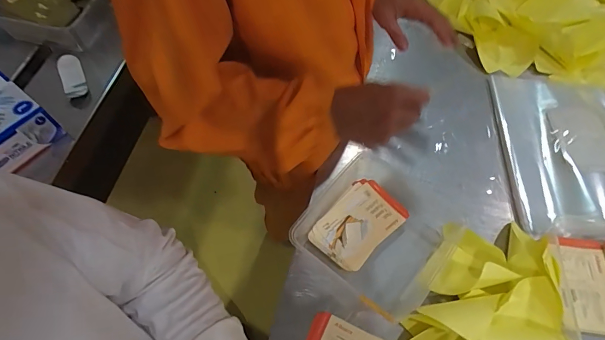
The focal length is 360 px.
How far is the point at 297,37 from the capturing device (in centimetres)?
54.5

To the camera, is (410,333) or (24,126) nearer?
(410,333)

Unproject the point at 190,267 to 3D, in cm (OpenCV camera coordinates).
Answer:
(-12.7, 11.0, 40.4)

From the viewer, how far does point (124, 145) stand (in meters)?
0.814

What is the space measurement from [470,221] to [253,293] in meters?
0.963

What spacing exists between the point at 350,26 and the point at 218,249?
43.18 inches

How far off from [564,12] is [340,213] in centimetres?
59.5

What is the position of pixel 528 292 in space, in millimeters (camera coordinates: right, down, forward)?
(316, 172, 499)

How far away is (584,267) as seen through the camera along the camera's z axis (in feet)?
1.731

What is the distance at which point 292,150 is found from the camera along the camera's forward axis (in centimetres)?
39.9

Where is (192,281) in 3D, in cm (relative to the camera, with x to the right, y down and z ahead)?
(-12.2, 12.4, 39.5)

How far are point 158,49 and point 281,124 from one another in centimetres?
15.0

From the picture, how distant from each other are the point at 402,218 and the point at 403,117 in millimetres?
222

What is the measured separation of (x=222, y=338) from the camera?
1.193 feet

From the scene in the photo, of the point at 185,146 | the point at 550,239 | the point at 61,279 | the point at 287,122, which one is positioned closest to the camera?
the point at 61,279

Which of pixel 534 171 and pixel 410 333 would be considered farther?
pixel 534 171

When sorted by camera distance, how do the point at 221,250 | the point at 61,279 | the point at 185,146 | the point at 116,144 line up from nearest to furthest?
the point at 61,279, the point at 185,146, the point at 116,144, the point at 221,250

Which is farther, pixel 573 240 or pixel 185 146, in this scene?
pixel 573 240

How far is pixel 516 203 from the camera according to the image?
593 millimetres

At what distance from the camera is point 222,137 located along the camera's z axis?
1.450 feet

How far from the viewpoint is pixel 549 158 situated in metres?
0.622

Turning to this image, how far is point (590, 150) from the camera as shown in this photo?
61.0 centimetres

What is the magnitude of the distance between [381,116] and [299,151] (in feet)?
0.321
